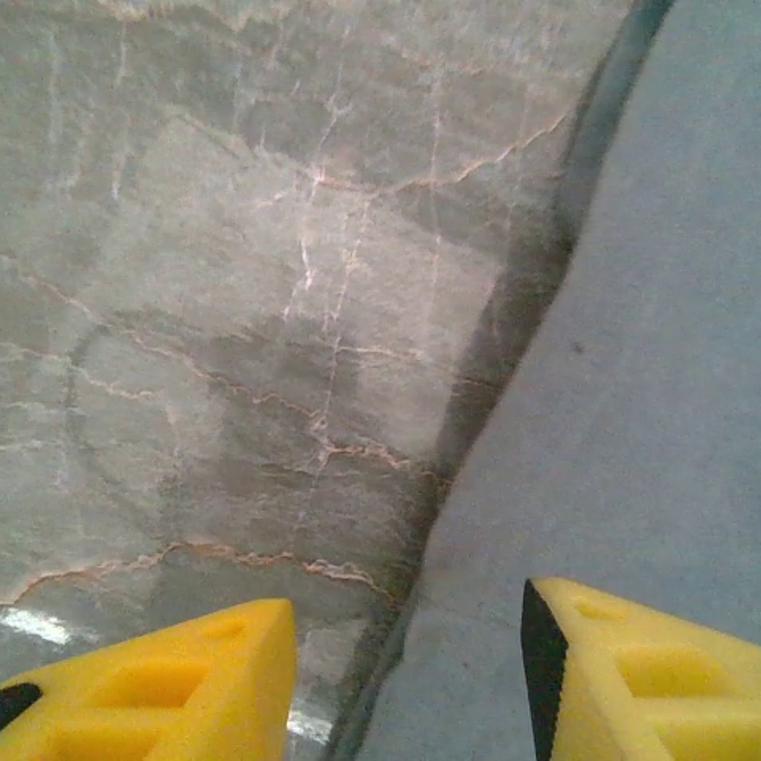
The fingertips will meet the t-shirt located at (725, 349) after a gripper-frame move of 8 cm to the right, 1 cm up and 7 cm forward.
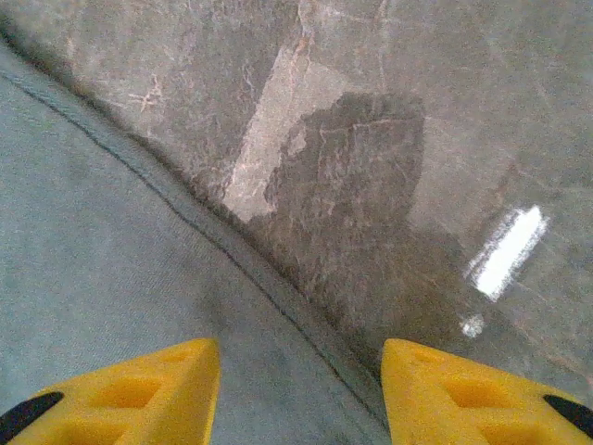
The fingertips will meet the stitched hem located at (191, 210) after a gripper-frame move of 3 cm to the left, 3 cm up and 2 cm forward.
